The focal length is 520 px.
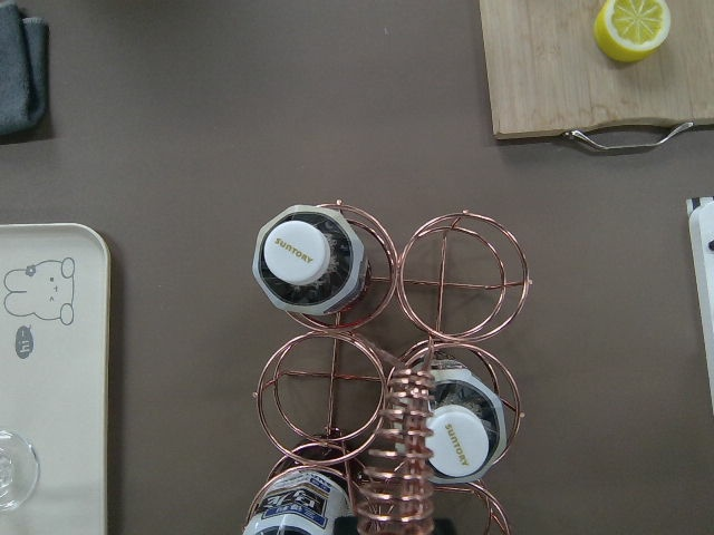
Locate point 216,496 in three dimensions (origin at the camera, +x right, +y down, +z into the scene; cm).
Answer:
(-12.1, 19.4, 44.6)

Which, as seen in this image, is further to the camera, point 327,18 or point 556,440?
point 327,18

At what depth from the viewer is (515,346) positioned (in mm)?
458

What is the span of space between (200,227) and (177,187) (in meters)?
0.042

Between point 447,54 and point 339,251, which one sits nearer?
point 339,251

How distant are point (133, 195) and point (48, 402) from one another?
19.5cm

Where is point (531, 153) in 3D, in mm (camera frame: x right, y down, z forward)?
(158, -107, 473)

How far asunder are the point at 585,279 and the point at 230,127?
1.141ft

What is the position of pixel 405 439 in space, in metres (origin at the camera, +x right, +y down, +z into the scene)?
(0.015, 0.054, 0.166)

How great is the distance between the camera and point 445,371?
11.24 inches

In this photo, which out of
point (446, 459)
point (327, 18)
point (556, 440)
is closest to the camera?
point (446, 459)

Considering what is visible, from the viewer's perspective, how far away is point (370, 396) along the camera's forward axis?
17.85 inches

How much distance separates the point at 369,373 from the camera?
1.491 feet

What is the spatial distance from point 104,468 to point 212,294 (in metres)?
0.172

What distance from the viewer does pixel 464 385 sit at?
27.5 cm

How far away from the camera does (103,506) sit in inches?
17.24

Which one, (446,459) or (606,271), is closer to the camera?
(446,459)

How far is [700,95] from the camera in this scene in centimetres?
46.5

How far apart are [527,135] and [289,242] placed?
308 mm

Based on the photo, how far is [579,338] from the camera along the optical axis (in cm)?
45.9

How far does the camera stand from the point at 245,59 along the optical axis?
1.570 ft

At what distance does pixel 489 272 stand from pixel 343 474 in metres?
0.215

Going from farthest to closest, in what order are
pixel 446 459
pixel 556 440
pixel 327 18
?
pixel 327 18, pixel 556 440, pixel 446 459
